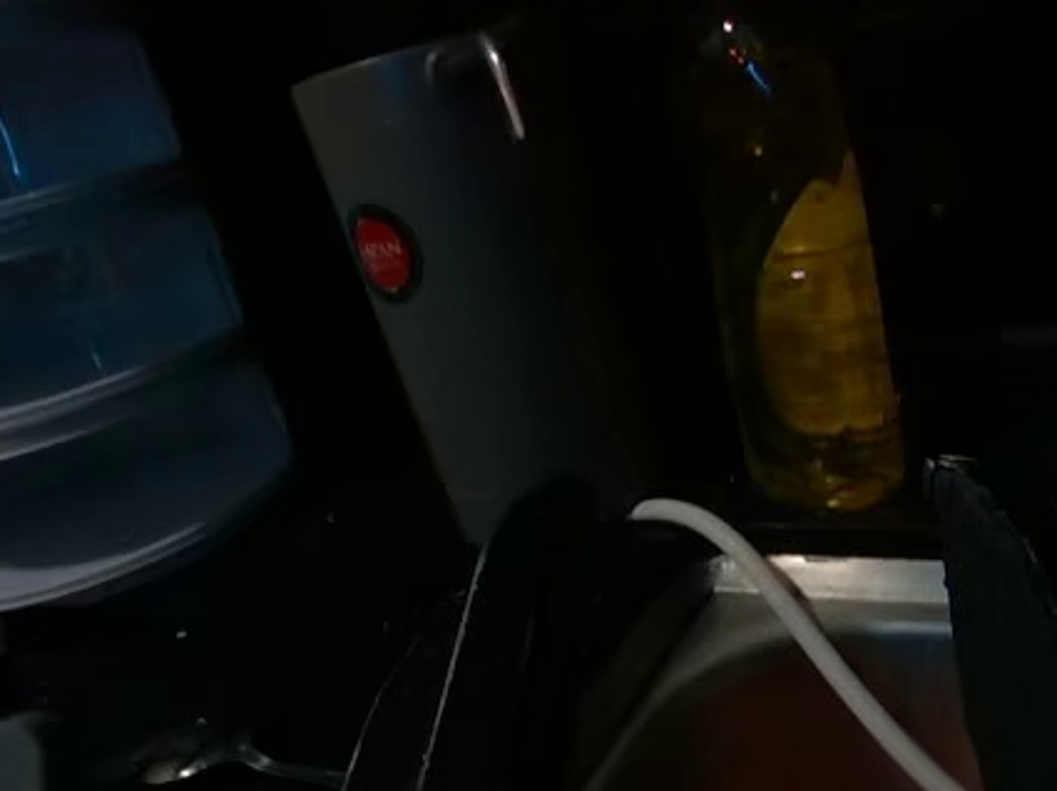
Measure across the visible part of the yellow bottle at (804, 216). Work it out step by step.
Actual span ≈ 7.0 cm
Endpoints: (712, 232), (864, 207)
Span in the image = √((864 − 712)² + (232 − 207)²) = 154 px
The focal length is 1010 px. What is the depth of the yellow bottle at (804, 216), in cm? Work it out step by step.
Distance = focal length × actual span / span in the image = 1010 × 7.0 / 154 = 45.9 cm
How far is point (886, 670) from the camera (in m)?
0.42
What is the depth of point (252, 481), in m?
0.60
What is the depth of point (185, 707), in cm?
42.2
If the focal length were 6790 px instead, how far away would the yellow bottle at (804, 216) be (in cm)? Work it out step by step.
Distance = focal length × actual span / span in the image = 6790 × 7.0 / 154 = 308.6 cm
